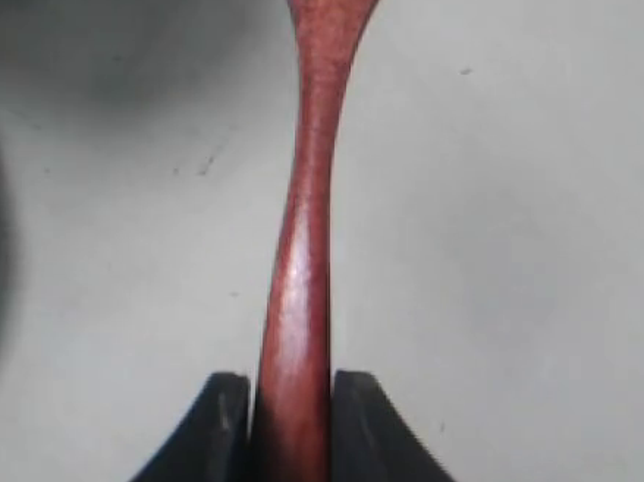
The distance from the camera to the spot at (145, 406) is 10in.
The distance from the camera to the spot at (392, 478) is 3in.
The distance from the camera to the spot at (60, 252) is 10in.
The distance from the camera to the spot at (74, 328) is 10in.
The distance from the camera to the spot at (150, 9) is 10in.
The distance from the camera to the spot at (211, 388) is 4in.
